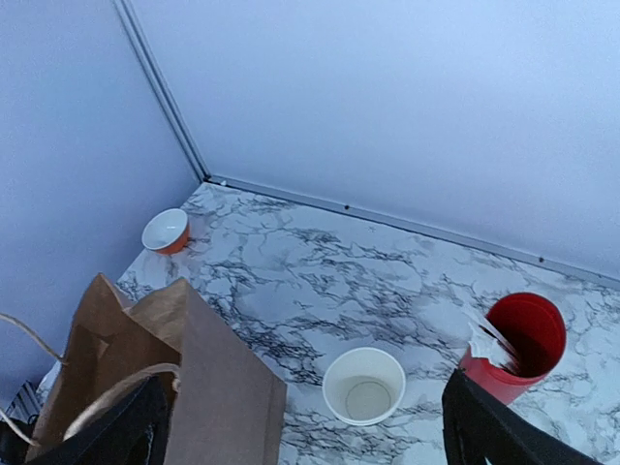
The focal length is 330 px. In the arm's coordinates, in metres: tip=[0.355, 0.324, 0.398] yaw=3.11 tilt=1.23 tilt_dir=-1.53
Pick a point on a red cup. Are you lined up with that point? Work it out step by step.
Red cup: pixel (526, 319)
Going straight down, the gripper lands at: (366, 463)
Offset right in the picture ≈ 0.225 m
Offset up in the picture ≈ 0.126 m
Picture right, in the arm's axes = (cos(yaw), sin(yaw)) = (cos(3.11), sin(3.11)) = (-1.000, 0.032)
Picture up, in the arm's axes = (-sin(yaw), cos(yaw)) = (-0.032, -1.000)
Move = offset right · picture right + offset up · picture up = 0.225 · (-1.000, 0.032) + 0.126 · (-0.032, -1.000) = (-0.229, -0.119) m
Target = tip + move = (0.355, 0.324) + (-0.229, -0.119) = (0.126, 0.205) m
Distance to move = √((-0.229)² + (-0.119)²) = 0.258 m
Lined up (within 0.02 m)? 0.258 ≥ 0.02, so no
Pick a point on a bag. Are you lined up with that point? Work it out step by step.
Bag: pixel (229, 402)
Going straight down, the gripper lands at: (366, 463)
Offset right in the picture ≈ -0.103 m
Offset up in the picture ≈ 0.045 m
Picture right, in the arm's axes = (cos(yaw), sin(yaw)) = (cos(3.11), sin(3.11)) = (-1.000, 0.032)
Picture up, in the arm's axes = (-sin(yaw), cos(yaw)) = (-0.032, -1.000)
Move = offset right · picture right + offset up · picture up = -0.103 · (-1.000, 0.032) + 0.045 · (-0.032, -1.000) = (0.102, -0.048) m
Target = tip + move = (0.355, 0.324) + (0.102, -0.048) = (0.457, 0.276) m
Distance to move = √(0.102² + (-0.048)²) = 0.113 m
Lined up (within 0.02 m)? 0.113 ≥ 0.02, so no
